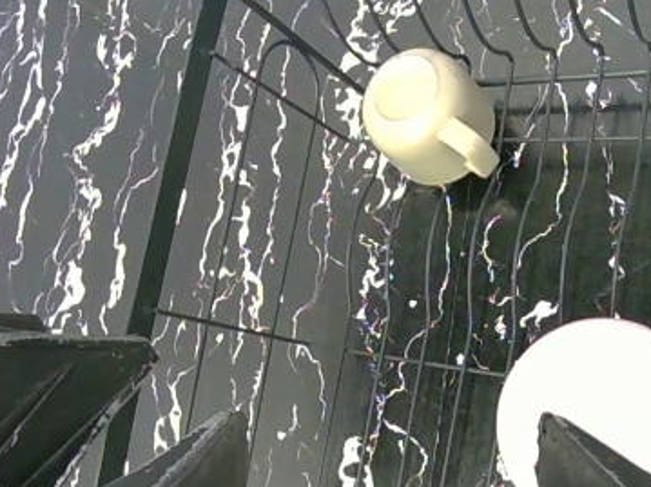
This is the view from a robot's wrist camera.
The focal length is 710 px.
Q1. In this frame rotated by 180 degrees, is the mauve cup to the left or right of the mug?
A1. left

Q2. If the gripper sweeps from the far right of the camera view to the far left, does it pass the mauve cup after or before passing its current position?
A2. before

Q3. Turn the image upside down: which of the mug or the mauve cup would now appear higher?
A3. the mauve cup

